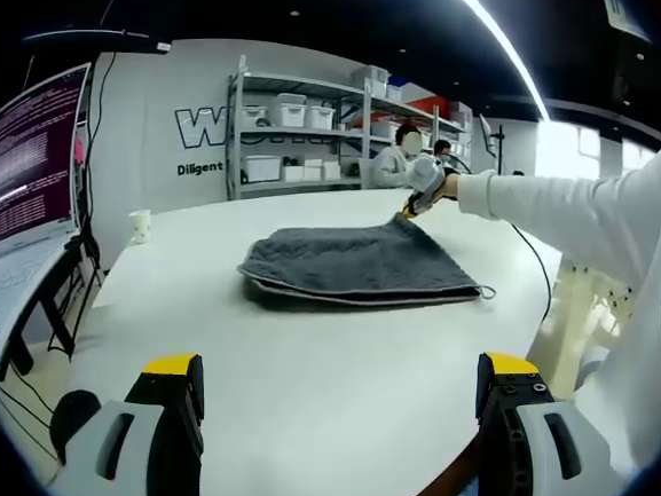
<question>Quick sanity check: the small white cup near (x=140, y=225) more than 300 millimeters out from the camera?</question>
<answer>yes</answer>
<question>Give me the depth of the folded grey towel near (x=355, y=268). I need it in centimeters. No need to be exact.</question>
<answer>38</answer>
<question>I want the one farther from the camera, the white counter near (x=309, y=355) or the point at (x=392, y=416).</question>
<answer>white counter near (x=309, y=355)</answer>
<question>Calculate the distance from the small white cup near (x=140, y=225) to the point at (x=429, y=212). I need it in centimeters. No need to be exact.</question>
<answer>101</answer>
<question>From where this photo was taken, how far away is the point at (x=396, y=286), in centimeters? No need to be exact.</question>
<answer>32</answer>
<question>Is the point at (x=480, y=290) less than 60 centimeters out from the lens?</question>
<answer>yes</answer>
